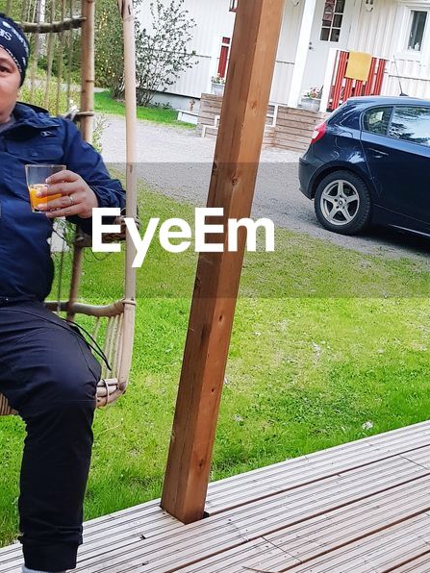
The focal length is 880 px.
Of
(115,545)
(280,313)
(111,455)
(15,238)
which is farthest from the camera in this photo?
(280,313)

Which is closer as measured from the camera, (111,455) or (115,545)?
(115,545)

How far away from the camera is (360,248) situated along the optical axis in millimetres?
5950

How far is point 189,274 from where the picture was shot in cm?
483

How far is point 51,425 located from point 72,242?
1.85 feet

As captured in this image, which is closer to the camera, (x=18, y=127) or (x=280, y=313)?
(x=18, y=127)

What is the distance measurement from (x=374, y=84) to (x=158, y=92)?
3.93 meters

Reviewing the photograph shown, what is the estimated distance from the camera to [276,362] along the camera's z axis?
3.86 metres

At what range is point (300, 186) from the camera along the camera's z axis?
640 centimetres

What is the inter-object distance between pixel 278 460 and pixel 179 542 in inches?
36.8

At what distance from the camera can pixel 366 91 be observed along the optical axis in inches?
429

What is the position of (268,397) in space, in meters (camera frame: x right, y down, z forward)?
(0.21, 0.43, 3.47)

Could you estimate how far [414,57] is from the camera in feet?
37.4

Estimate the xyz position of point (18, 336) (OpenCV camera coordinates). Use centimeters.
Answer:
(-35, 9, 155)

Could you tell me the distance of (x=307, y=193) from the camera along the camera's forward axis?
6.38m

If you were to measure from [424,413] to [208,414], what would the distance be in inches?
59.2

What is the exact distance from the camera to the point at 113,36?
12.1m

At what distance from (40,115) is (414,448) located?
1.67 metres

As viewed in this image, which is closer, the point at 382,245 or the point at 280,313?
the point at 280,313

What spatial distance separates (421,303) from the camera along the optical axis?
508 cm

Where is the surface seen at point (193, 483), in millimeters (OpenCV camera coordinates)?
(-52, 473, 2152)

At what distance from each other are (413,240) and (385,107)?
3.38 ft

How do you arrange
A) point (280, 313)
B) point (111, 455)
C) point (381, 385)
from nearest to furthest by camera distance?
1. point (111, 455)
2. point (381, 385)
3. point (280, 313)
